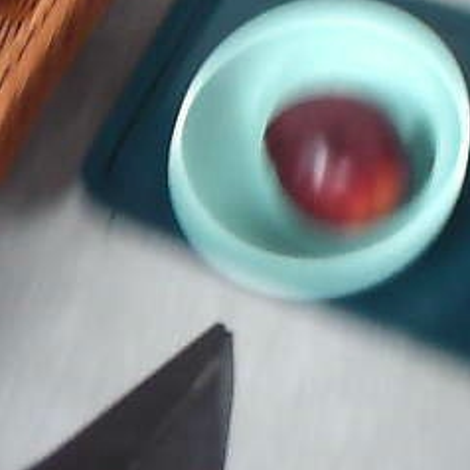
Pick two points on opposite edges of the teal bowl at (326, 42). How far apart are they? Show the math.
Actual size ~ 11.9 cm
Edge pixels: (180, 111), (460, 181)
Size in the image = sqrt((460 - 180)**2 + (181 - 111)**2) = 289 px
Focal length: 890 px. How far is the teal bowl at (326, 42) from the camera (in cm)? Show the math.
Distance = focal length * actual size / size in the image = 890 * 11.9 / 289 = 36.6 cm
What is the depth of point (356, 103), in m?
0.357
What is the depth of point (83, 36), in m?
0.452
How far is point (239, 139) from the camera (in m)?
0.392
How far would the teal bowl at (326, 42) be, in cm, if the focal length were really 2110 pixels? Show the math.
Distance = focal length * actual size / size in the image = 2110 * 11.9 / 289 = 86.9 cm
